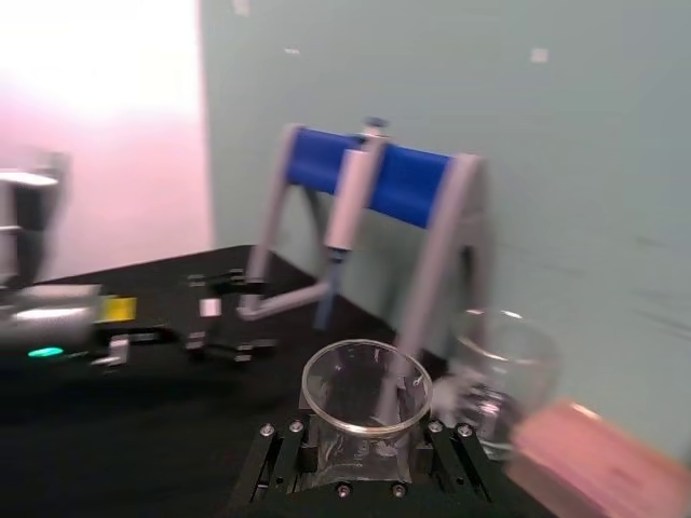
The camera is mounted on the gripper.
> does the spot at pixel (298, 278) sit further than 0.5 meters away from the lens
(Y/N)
Y.
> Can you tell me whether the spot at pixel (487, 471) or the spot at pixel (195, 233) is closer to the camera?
The spot at pixel (487, 471).
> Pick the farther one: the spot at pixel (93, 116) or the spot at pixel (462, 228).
The spot at pixel (93, 116).
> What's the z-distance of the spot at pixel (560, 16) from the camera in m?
0.364 meters.
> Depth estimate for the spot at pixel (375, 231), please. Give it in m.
0.615 meters.
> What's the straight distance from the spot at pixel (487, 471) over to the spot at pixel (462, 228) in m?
0.267 meters.
